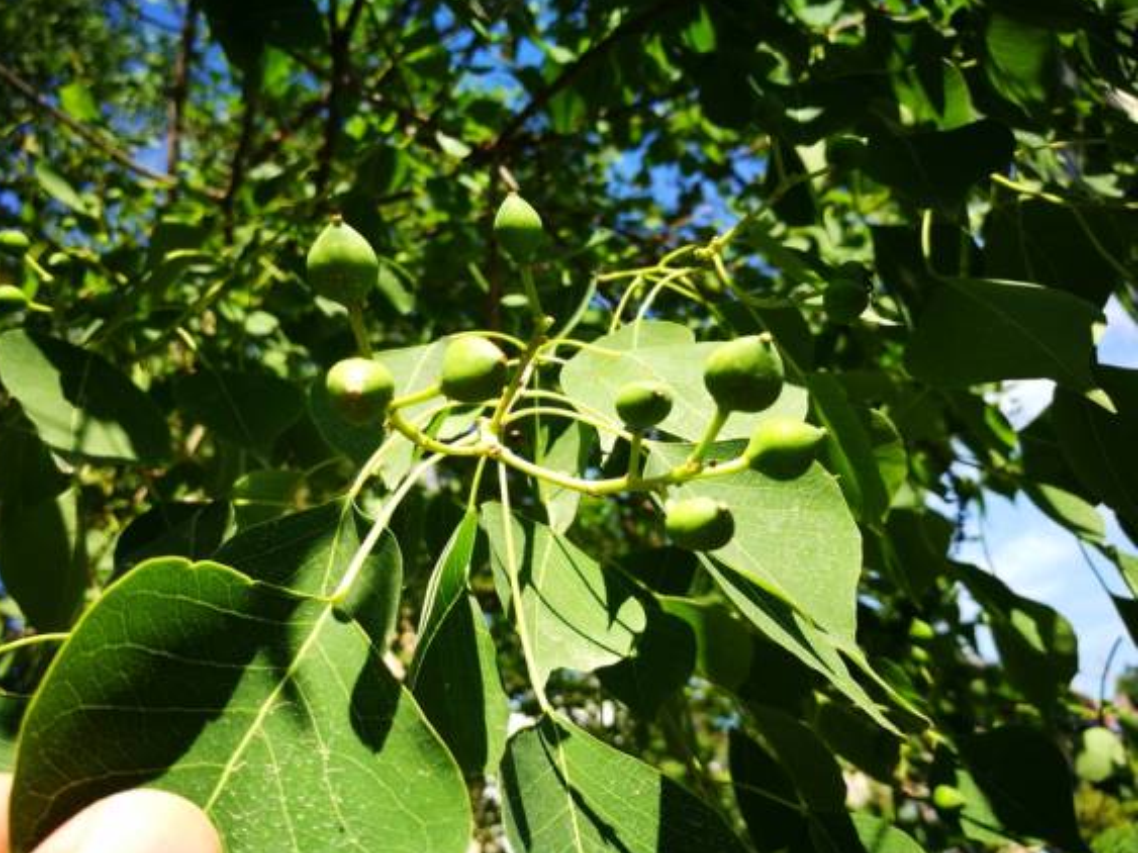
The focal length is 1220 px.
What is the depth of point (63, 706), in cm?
15.3
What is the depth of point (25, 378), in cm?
25.5
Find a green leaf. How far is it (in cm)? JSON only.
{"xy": [459, 661], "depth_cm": 19.6}
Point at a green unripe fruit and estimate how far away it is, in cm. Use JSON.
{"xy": [342, 265], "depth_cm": 17.9}
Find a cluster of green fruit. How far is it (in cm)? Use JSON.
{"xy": [635, 401], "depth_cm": 17.3}
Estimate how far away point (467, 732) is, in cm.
19.4
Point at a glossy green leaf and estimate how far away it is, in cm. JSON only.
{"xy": [253, 752], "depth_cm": 16.3}
